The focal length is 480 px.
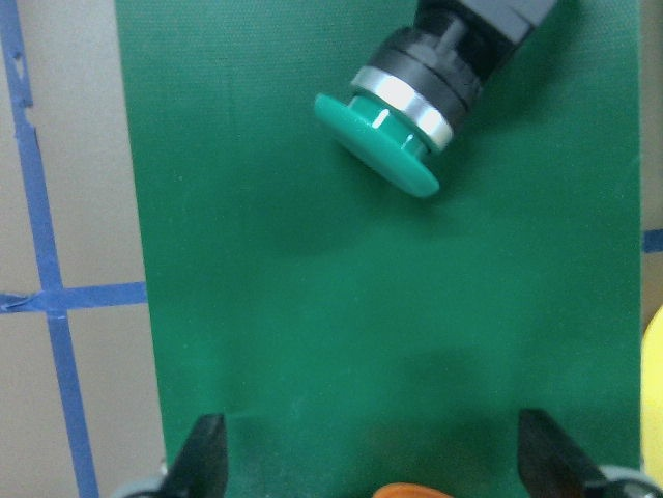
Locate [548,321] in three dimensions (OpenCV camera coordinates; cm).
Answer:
(6.5, 2.2, 14.6)

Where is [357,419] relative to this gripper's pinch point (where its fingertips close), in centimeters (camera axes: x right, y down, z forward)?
(-0.4, -0.4, -0.8)

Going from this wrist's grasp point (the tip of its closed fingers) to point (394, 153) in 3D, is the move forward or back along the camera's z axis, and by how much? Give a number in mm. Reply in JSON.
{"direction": "back", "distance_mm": 42}

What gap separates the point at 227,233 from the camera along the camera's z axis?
146 millimetres

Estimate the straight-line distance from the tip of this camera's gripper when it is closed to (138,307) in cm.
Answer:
12.4

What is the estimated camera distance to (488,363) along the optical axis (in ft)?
0.49

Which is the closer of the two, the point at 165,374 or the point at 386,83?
the point at 386,83

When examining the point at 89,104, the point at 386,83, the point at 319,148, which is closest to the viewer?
the point at 386,83

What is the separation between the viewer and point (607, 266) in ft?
0.47

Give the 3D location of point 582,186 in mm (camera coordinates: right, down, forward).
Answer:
(73, -18, 141)

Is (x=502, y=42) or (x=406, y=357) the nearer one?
(x=502, y=42)

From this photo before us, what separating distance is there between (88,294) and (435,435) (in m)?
0.17

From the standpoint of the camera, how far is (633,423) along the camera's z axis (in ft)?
0.49

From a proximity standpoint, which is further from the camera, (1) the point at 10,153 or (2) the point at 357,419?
(1) the point at 10,153

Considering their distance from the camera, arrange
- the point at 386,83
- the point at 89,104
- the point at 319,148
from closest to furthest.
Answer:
the point at 386,83 < the point at 319,148 < the point at 89,104

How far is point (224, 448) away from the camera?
0.468 feet

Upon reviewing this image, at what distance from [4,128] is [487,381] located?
8.97 inches

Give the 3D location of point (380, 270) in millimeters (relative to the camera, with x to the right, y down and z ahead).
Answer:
(14, 6, 147)

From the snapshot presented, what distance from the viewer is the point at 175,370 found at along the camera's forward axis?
151mm

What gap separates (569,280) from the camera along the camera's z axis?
145 millimetres

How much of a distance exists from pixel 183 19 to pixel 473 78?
8.4 cm

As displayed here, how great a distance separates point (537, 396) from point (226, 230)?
0.11m

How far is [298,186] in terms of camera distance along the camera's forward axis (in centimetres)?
14.5

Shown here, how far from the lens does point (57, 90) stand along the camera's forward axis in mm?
213

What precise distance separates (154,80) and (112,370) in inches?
5.75

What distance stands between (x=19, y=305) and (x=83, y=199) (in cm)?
6.0

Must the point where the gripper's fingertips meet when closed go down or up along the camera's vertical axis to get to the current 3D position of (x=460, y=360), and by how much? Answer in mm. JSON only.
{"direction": "up", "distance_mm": 23}
